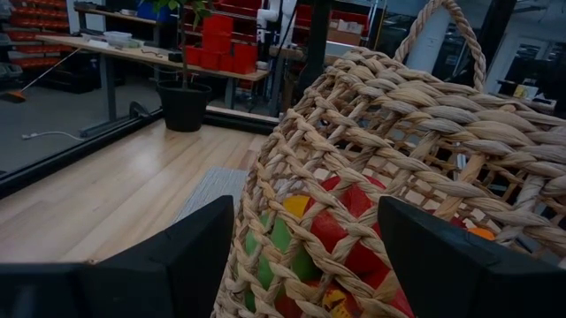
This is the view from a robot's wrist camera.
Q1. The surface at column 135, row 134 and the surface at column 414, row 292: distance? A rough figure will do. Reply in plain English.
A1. The distance from the surface at column 135, row 134 to the surface at column 414, row 292 is 65 centimetres.

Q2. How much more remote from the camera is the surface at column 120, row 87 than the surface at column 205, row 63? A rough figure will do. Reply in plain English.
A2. The camera's distance to the surface at column 120, row 87 is greater than its distance to the surface at column 205, row 63 by 194 centimetres.

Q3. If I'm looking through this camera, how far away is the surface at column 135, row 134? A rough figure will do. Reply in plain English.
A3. The camera is separated from the surface at column 135, row 134 by 62 centimetres.

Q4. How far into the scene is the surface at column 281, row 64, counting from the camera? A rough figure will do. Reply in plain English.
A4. The z-distance from the camera to the surface at column 281, row 64 is 266 centimetres.

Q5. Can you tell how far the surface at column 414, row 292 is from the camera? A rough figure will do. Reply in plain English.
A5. The estimated depth of the surface at column 414, row 292 from the camera is 8 centimetres.

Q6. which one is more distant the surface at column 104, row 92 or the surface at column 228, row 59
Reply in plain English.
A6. Ranking the surface at column 104, row 92 and the surface at column 228, row 59 by depth, the farther comes out as the surface at column 104, row 92.

